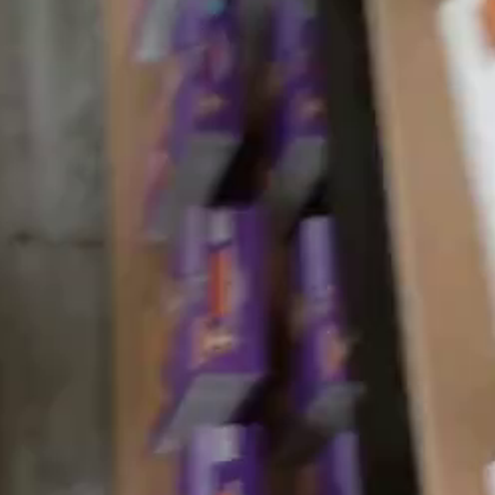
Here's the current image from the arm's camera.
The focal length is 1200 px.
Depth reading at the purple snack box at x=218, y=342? approximately 87.1 cm
